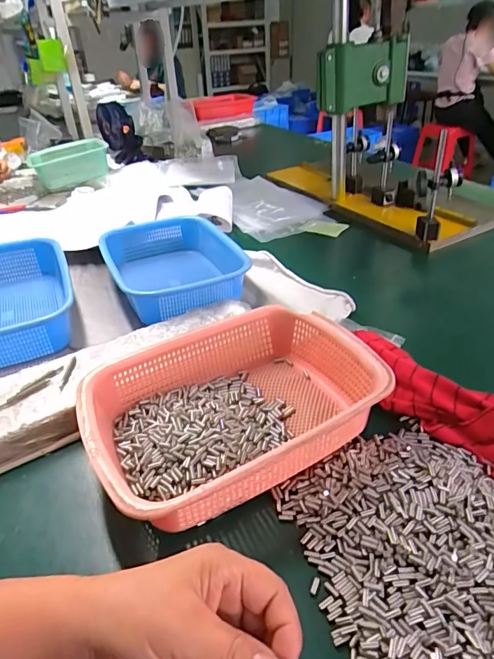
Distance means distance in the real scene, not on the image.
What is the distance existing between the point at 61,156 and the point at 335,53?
800 millimetres

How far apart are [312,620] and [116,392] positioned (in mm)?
301

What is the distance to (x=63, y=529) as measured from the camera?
41.8 cm

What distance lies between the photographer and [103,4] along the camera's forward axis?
3.316 ft

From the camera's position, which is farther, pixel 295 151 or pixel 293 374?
pixel 295 151

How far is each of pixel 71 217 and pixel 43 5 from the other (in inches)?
33.43

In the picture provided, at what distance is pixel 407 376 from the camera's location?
0.51m

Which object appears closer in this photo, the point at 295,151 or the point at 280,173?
the point at 280,173

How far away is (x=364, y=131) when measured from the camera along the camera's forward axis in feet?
3.52

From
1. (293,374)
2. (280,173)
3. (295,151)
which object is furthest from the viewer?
(295,151)

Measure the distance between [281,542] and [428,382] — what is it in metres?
0.24

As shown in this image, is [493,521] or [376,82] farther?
[376,82]

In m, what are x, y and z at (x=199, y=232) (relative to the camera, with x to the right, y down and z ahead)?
(-0.093, -0.190, 0.887)

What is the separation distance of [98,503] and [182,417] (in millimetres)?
114

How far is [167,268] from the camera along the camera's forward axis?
34.02 inches

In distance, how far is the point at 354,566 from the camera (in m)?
0.37

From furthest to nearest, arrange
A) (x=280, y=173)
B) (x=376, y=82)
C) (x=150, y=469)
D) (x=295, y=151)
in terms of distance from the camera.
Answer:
(x=295, y=151) > (x=280, y=173) > (x=376, y=82) > (x=150, y=469)

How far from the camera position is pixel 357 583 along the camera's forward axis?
1.187 feet

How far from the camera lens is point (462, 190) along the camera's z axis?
1.04m

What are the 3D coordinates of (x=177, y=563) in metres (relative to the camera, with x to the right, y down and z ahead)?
(-0.042, 0.142, 0.274)

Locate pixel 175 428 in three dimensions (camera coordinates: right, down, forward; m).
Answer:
(-0.073, 0.102, 0.464)

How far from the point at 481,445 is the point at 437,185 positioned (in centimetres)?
53.0

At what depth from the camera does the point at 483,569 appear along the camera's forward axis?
355 millimetres
